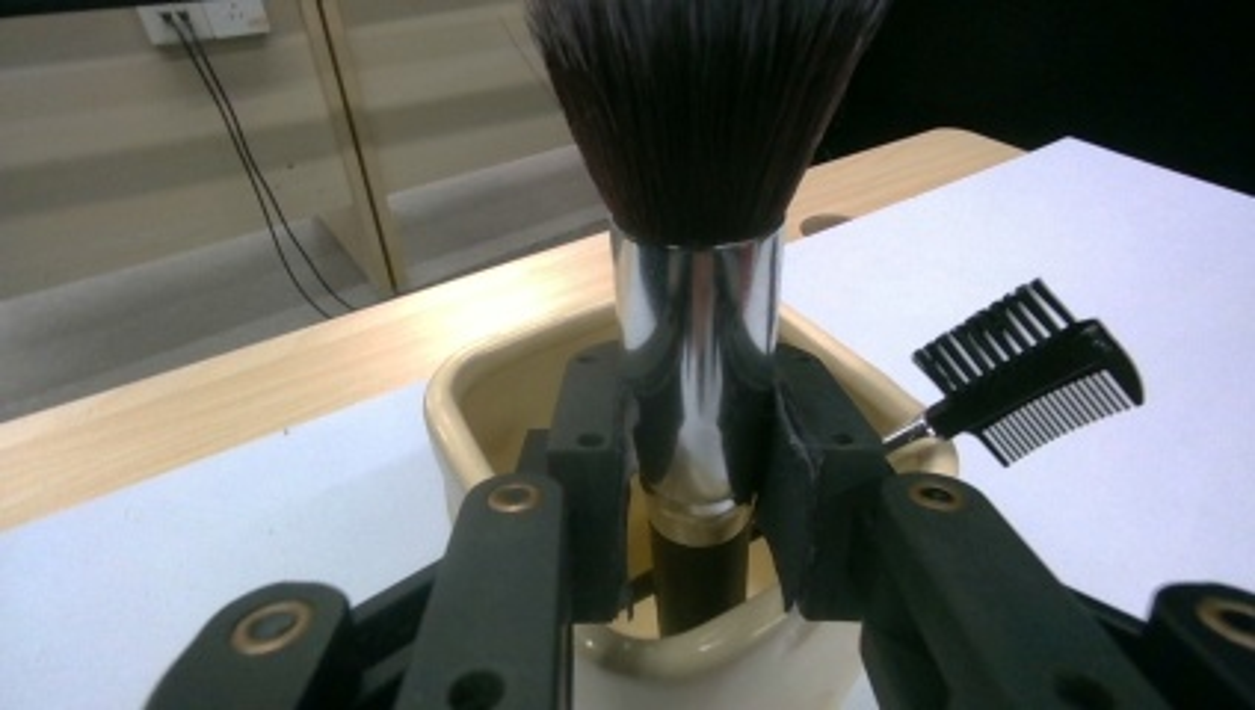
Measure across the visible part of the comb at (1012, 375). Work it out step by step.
Physical size: about 3.4 cm
Edge pixels: (903, 426), (1108, 332)
Size in pixels = sqrt((1108 - 903)^2 + (426 - 332)^2) = 226 px
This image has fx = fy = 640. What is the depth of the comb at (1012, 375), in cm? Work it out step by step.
Distance from the camera = focal length * physical size / size in pixels = 640 * 3.4 / 226 = 9.6 cm
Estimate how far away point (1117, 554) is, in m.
0.22
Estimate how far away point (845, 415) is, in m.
0.08
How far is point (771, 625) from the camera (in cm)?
7.4
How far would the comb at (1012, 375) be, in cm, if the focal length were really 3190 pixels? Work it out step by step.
Distance from the camera = focal length * physical size / size in pixels = 3190 * 3.4 / 226 = 48.0 cm
